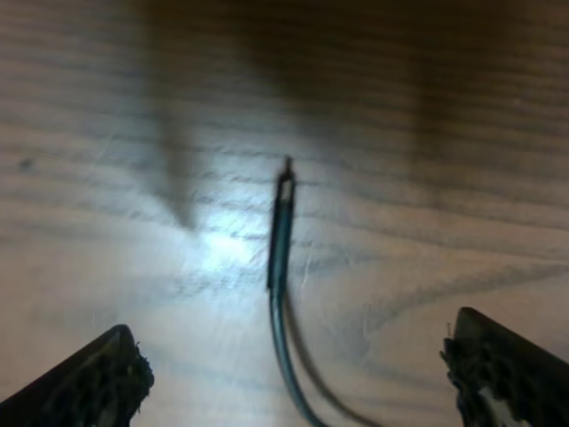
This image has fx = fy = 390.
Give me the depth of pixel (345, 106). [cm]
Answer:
Somewhere near 11.1 cm.
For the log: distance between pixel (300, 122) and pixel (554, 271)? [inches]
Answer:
About 4.4 in.
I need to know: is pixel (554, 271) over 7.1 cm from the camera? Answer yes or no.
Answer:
yes
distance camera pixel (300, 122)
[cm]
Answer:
11.2 cm or so.
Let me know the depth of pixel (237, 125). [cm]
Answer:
Its depth is about 11.1 cm.
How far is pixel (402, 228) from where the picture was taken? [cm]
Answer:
Somewhere near 13.1 cm.
